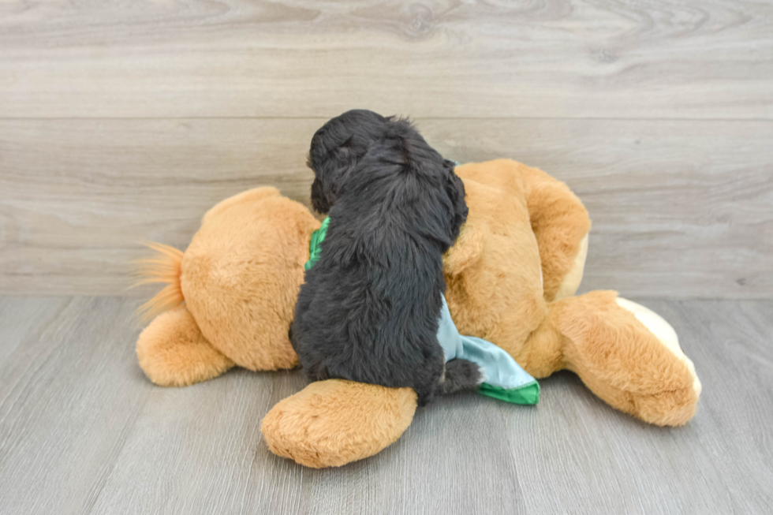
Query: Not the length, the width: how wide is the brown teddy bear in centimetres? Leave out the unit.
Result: 25.9
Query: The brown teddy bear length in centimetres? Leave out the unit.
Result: 47.0
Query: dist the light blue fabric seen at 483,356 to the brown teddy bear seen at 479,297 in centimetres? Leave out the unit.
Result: 5.3
